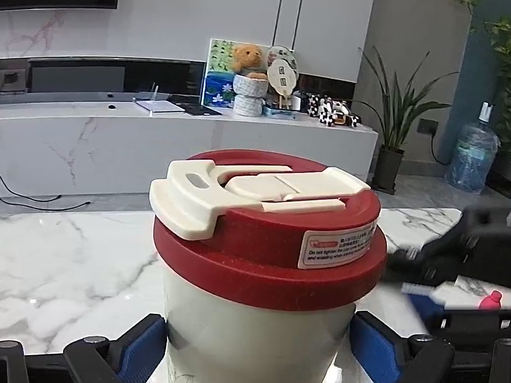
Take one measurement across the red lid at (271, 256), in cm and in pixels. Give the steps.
True size ≈ 2.5 cm
Edge pixels: (266, 212), (278, 309)
Size in pixels = √((278 − 266)² + (309 − 212)²) = 98 px
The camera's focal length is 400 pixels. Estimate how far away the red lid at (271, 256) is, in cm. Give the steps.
Depth = focal length × true size ÷ size in pixels = 400 × 2.5 ÷ 98 = 10.2 cm
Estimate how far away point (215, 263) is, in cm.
10.0
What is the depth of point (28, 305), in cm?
32.1
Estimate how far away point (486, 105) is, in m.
2.20
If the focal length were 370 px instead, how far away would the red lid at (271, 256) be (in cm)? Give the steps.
Depth = focal length × true size ÷ size in pixels = 370 × 2.5 ÷ 98 = 9.4 cm
